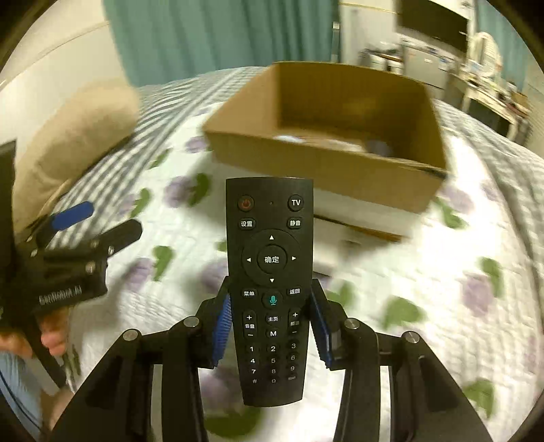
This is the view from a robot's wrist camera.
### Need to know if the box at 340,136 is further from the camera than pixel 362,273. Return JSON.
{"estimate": true}

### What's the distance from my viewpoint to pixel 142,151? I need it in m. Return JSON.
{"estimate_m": 0.285}

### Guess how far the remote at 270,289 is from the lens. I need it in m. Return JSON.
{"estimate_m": 0.102}

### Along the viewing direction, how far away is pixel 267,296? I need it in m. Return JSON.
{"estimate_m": 0.102}

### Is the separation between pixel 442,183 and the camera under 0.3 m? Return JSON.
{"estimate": true}

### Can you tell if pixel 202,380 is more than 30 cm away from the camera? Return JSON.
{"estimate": false}

